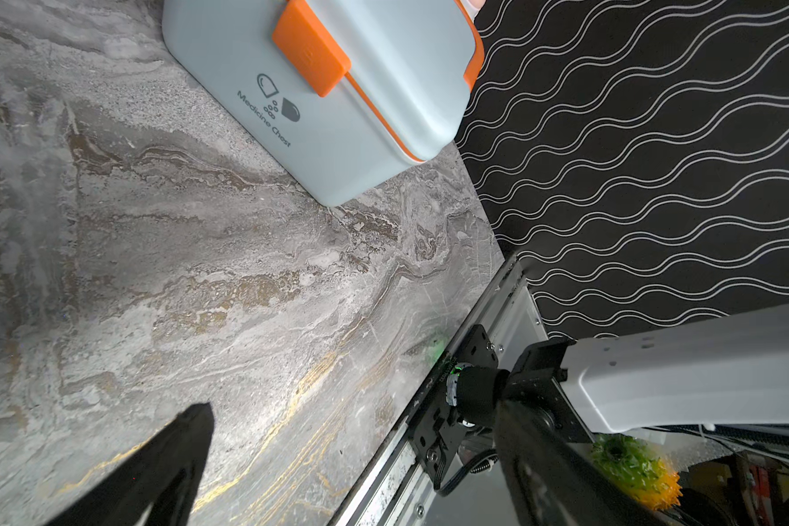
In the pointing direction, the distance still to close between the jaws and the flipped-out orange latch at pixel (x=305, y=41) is 15 centimeters.
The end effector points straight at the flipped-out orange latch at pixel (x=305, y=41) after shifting 3 centimeters to the left and 11 centimeters up.
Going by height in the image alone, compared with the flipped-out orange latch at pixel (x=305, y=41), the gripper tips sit lower.
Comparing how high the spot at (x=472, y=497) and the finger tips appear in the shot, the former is lower.
